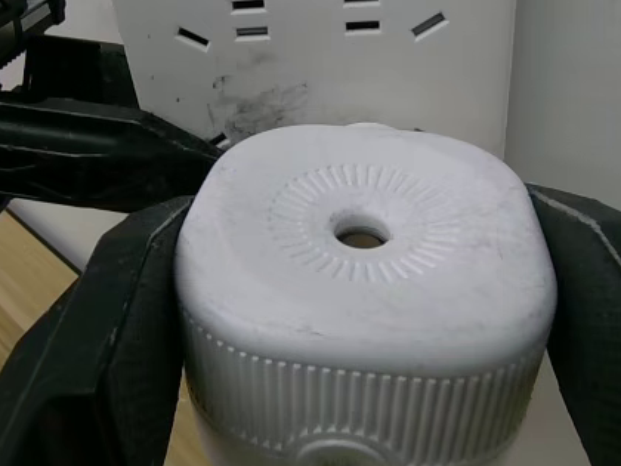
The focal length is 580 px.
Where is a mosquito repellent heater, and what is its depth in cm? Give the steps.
Pixel: (358, 284)
Edges: (185, 331), (557, 285)
Apparent size = sqrt((557 - 185)^2 + (331 - 285)^2) = 375 px
Physical size: about 5.1 cm
Depth = focal length * physical size / apparent size = 580 * 5.1 / 375 = 7.9 cm
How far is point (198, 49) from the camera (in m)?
0.126
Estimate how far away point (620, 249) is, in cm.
7.2
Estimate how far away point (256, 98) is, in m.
0.129
